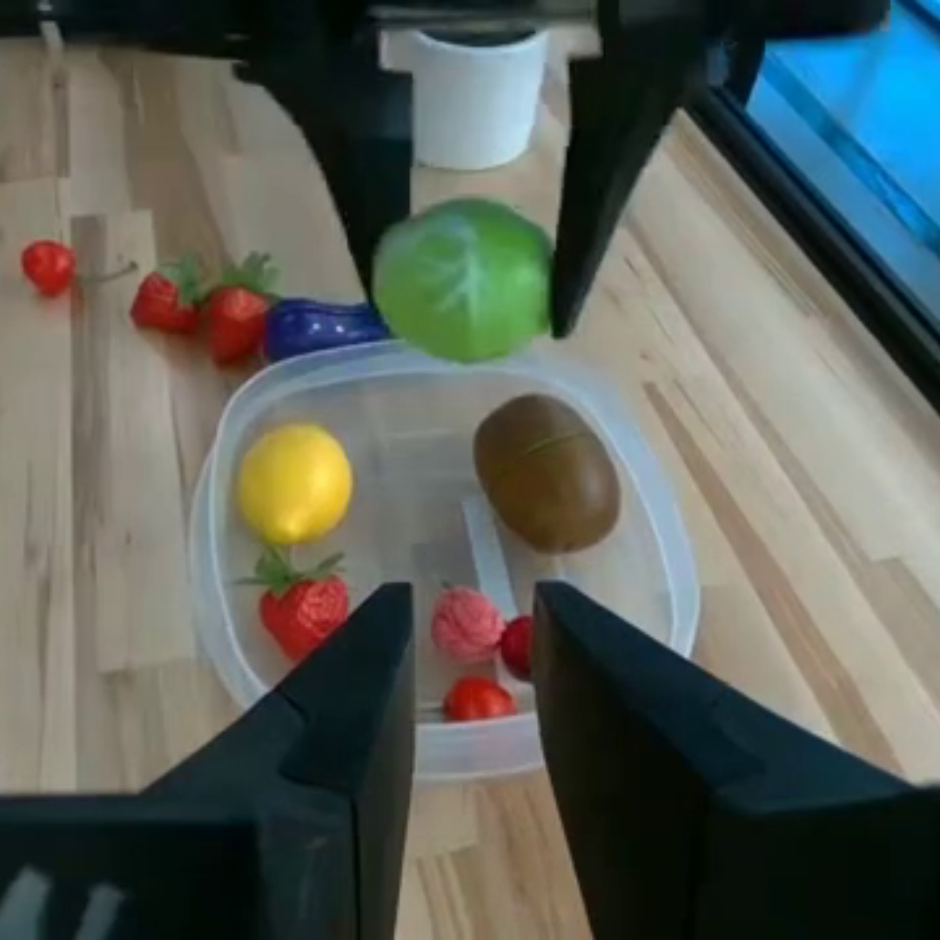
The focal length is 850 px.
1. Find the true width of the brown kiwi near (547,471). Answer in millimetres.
around 49 mm
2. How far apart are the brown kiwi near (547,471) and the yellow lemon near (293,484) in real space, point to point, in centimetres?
around 9.6 cm
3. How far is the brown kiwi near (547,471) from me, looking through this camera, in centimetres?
around 32.2 cm
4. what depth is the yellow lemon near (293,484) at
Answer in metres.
around 0.323 m
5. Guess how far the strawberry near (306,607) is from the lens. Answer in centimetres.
around 31.0 cm
